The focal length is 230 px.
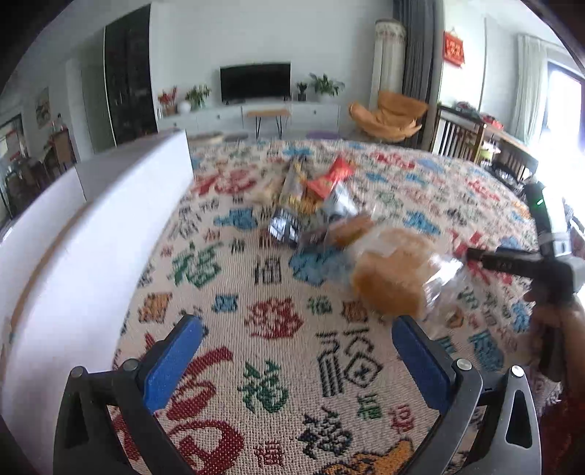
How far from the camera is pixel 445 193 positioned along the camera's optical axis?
1.266ft

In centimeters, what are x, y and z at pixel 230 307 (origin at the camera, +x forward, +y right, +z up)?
(19.5, -5.9, -5.1)

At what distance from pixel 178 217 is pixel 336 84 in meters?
2.864

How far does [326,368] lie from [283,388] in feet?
0.120

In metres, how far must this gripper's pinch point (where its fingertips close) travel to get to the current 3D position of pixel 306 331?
0.060

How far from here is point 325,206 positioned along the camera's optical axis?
0.282 meters

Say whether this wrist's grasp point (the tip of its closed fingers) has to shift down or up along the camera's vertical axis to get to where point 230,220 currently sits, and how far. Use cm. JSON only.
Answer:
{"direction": "up", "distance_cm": 7.6}

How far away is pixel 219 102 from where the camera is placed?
2254 mm

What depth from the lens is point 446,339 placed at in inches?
6.49

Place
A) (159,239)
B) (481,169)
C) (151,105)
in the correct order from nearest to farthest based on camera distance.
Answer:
(159,239), (481,169), (151,105)

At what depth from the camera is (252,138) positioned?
2431 millimetres

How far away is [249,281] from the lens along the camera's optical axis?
0.218 meters

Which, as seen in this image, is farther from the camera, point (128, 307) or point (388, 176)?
point (388, 176)

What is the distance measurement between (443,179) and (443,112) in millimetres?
2022

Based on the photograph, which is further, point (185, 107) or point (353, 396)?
point (185, 107)

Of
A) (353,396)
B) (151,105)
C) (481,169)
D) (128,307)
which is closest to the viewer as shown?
(353,396)

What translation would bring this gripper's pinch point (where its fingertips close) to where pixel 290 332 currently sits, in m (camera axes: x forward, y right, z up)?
(0.049, -0.004, -0.033)

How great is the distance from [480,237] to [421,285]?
25.7cm

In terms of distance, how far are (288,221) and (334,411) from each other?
19.9 cm

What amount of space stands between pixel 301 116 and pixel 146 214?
105.11 inches

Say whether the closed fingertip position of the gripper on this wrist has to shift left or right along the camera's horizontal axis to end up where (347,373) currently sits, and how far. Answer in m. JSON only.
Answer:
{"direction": "right", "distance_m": 0.040}

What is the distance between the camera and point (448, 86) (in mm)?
1450

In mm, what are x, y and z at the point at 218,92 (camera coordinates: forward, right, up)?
(2167, -952, 1961)

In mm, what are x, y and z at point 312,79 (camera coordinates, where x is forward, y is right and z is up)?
(2196, 203, 2124)

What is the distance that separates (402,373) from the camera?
148 mm

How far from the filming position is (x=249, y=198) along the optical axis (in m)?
0.333
